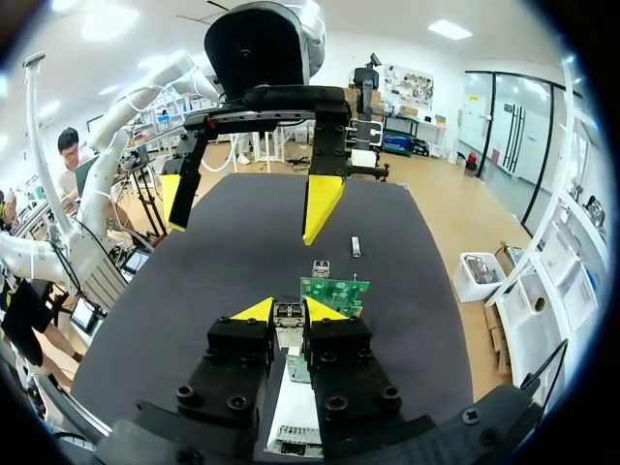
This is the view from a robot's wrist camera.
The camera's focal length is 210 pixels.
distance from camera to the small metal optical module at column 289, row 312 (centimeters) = 10.1
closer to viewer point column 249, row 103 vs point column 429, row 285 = point column 249, row 103
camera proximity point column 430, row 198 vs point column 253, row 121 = point column 253, row 121
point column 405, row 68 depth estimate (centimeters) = 277.1
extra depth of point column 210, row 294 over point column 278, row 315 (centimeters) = 23.5
